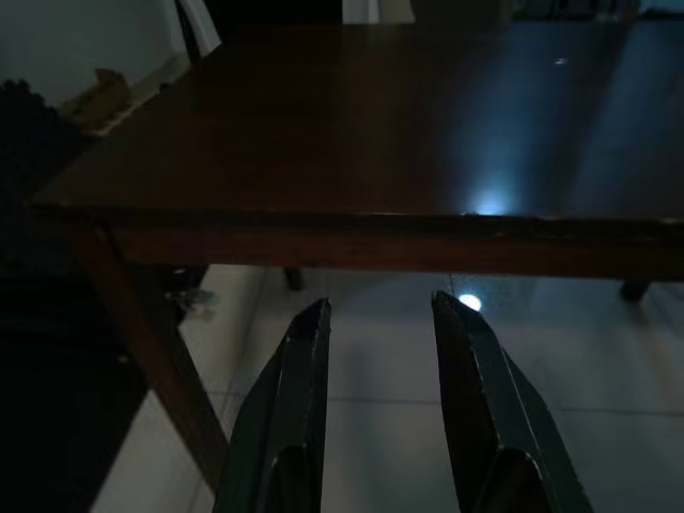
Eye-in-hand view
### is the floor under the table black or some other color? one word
White

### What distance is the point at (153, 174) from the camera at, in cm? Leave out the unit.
38.1

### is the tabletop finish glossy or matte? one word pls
Glossy

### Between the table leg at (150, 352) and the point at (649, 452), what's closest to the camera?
table leg at (150, 352)

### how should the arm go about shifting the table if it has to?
Don't try to lift it with the gripper, just push slowly and low on the frame so it doesn't tip or get scratched.

